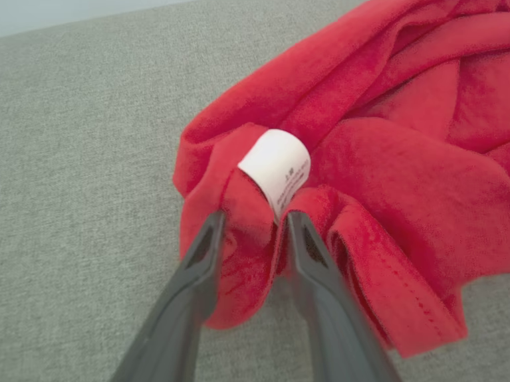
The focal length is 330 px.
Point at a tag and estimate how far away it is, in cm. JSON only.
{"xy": [278, 167], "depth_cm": 10.3}
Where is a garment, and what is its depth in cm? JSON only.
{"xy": [459, 157], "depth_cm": 9.5}
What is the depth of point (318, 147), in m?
0.125
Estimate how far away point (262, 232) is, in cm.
9.7
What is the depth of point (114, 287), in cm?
12.7
